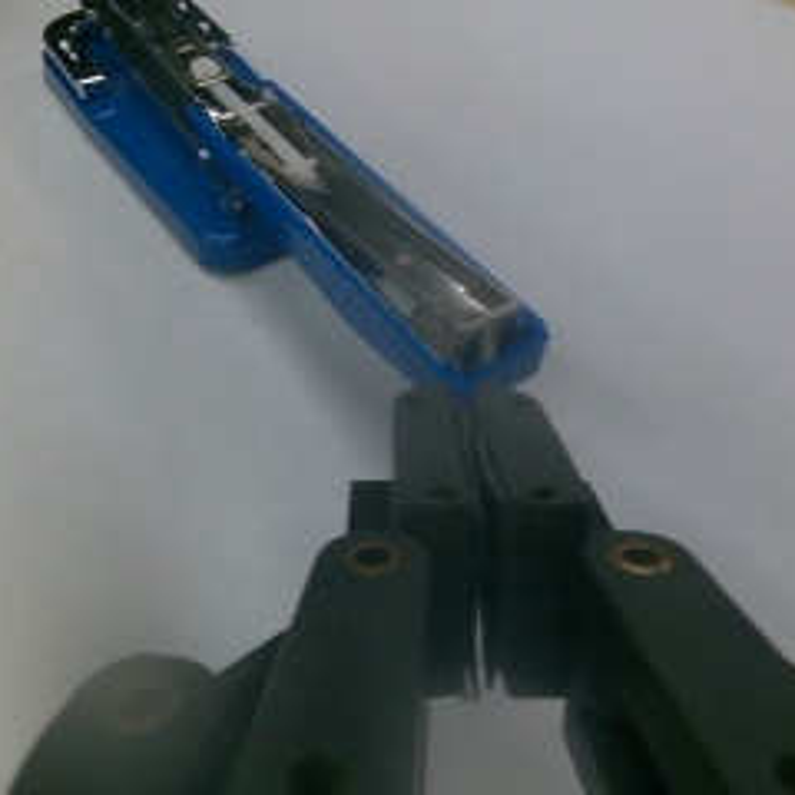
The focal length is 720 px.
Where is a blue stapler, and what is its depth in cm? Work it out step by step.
Location: (260, 190)
Edge pixels: (226, 269), (340, 144)
Size in the image = √((340 − 226)² + (269 − 144)²) = 169 px
Real size ≈ 4.4 cm
Distance from the camera = focal length × real size / size in the image = 720 × 4.4 / 169 = 18.7 cm
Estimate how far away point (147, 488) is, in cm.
15.4
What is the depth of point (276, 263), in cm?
19.6
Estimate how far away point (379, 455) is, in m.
0.16
